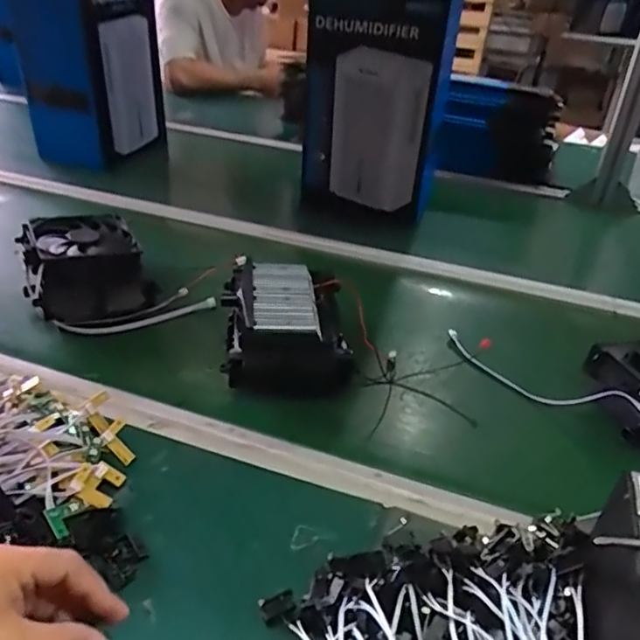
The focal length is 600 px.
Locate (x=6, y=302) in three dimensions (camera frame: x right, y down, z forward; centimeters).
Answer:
(-40.2, -2.3, 76.7)

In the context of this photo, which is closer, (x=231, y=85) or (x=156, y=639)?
(x=156, y=639)

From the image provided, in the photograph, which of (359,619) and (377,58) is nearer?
(359,619)

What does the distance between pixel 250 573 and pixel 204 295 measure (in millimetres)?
435

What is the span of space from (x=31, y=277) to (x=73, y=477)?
1.057ft

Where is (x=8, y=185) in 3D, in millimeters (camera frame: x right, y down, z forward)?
(-614, -264, 1179)

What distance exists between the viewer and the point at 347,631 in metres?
0.414

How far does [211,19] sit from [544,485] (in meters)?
1.774

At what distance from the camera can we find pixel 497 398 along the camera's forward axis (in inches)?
27.11

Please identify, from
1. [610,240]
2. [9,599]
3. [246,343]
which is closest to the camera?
[9,599]

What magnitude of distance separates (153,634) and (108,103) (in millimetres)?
1040

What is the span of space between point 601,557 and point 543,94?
3.390 ft

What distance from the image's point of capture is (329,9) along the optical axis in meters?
0.914

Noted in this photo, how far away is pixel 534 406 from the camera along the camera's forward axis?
2.227ft

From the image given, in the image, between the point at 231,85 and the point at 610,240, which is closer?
the point at 610,240

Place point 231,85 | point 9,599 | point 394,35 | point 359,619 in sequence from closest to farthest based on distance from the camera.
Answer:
point 9,599 → point 359,619 → point 394,35 → point 231,85

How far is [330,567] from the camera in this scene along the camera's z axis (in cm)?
46.7

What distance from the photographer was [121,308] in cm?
76.1

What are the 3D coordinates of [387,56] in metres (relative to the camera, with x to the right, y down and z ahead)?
(0.107, -0.418, 0.949)

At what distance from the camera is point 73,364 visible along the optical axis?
730mm

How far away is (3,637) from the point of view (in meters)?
0.314

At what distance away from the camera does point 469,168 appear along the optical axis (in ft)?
4.483

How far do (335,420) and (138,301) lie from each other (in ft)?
0.997
